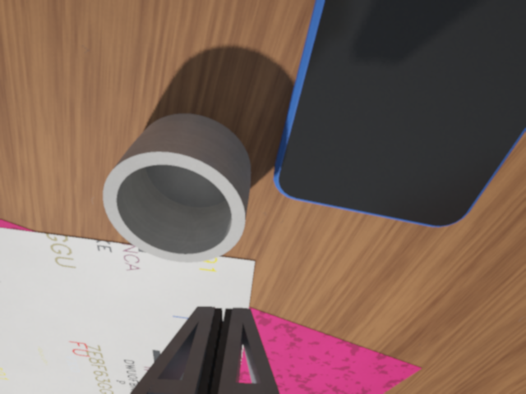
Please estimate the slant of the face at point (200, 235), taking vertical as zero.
1°
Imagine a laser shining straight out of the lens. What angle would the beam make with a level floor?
52°
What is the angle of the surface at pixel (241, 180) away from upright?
1°
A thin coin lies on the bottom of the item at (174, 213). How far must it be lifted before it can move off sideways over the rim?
0.03 m
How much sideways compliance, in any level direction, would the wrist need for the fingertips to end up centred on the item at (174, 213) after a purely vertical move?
0.02 m
